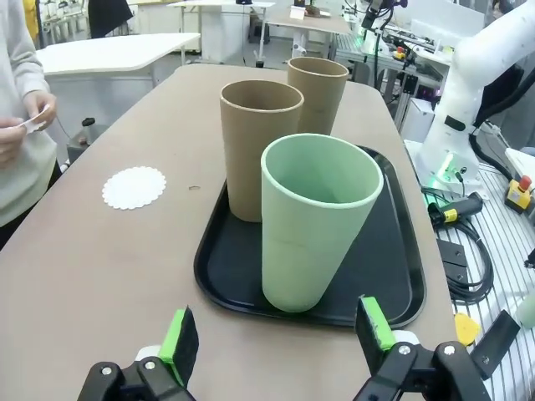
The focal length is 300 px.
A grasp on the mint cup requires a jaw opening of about 7 centimetres.
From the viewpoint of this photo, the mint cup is 19 centimetres away.
